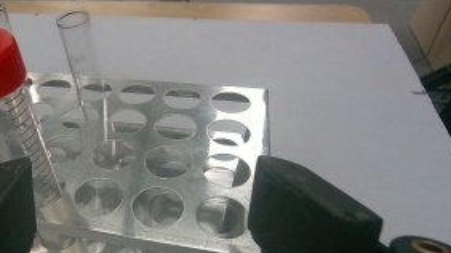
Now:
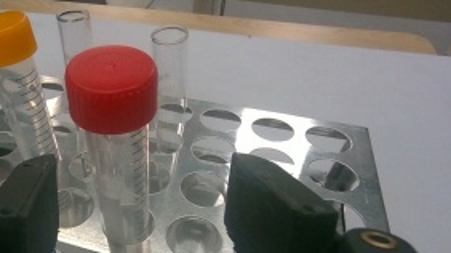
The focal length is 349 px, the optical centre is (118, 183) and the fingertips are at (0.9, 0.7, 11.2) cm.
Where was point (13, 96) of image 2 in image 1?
out of view
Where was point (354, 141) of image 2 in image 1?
[253, 102]
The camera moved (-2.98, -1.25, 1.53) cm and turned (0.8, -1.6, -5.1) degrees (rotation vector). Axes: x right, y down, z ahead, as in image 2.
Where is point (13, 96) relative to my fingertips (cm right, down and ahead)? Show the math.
Match in image 1: out of view, so can't triangulate
Estimated depth ≈ 12.4 cm
Right of the camera = (x - centre x) * depth / focal length = (13 - 118) * 12.4 / 349 = -3.7 cm
Down from the camera = (y - centre y) * depth / focal length = (96 - 183) * 12.4 / 349 = -3.1 cm
From the fingertips = (right, down, depth) - fingertips = (-3.7, -3.1, 12.4) - (0.9, 0.7, 11.2) = (-4.6, -3.8, 1.2) cm
Between the fingers? no
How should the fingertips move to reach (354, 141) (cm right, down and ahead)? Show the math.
Match in image 1: (253, 102)
Lens distortion: small
With the camera's turn undone = (253, 102) rotated by (-0.8, 1.6, 5.1) degrees = (270, 119)
Shift in x = 270 - 354 = -84 px
Pixels from centre = 270 - 118 = 152 px
Depth = (focal length * move right - pixels from centre * move ahead) / shift = (349 * (-2.98) - 152 * 1.53) / (-84) = (-1040.02 - 232.56) / (-84) = -1272.58 / (-84) = 15.1 cm
Right of the camera = (x - centre x) * depth / focal length = (354 - 118) * 15.1 / 349 = 10.2 cm
Down from the camera = (y - centre y) * depth / focal length = (141 - 183) * 15.1 / 349 = -1.8 cm
From the fingertips = (right, down, depth) - fingertips = (10.2, -1.8, 15.1) - (0.9, 0.7, 11.2) = (9.3, -2.5, 3.9) cm
Between the fingers? no
